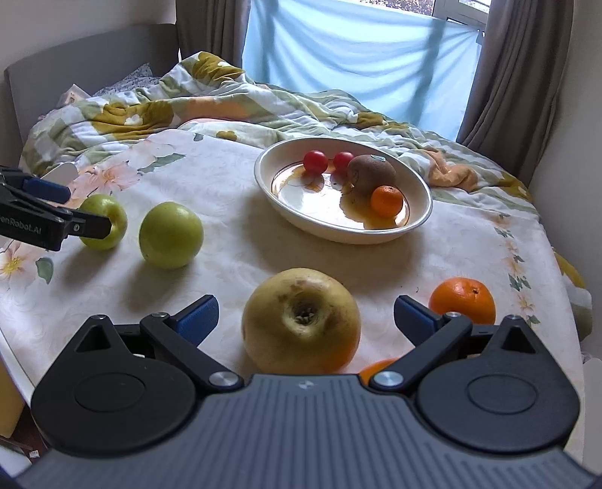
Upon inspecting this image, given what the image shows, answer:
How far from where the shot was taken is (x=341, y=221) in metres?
0.27

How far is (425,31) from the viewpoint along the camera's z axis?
3.379 feet

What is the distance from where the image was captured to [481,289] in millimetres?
175

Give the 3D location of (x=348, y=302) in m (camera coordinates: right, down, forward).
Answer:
(0.021, 0.034, 0.129)

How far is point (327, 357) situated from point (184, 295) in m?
0.13

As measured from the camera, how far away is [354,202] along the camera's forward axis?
301mm

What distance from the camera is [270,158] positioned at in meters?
0.31

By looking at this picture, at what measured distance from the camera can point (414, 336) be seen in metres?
0.11

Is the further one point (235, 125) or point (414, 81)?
point (414, 81)

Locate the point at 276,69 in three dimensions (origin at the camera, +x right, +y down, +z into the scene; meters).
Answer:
(-0.159, -0.929, 1.416)

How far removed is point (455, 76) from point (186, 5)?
152.5 cm

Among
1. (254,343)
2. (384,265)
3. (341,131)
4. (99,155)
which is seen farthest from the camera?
(341,131)

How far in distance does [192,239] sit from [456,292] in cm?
19.7

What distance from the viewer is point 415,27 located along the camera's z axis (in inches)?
40.90

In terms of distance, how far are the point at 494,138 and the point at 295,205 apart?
4.222 ft

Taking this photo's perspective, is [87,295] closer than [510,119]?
Yes

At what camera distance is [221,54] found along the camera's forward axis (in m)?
1.28

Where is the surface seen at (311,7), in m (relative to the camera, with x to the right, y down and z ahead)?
(0.037, -1.183, 1.136)

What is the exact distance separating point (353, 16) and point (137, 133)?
3.814 feet

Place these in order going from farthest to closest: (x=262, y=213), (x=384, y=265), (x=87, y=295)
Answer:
(x=262, y=213), (x=384, y=265), (x=87, y=295)

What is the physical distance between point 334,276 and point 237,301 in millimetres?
80

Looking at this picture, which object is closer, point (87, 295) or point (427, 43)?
point (87, 295)

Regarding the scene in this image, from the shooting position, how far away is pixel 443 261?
25.5 centimetres
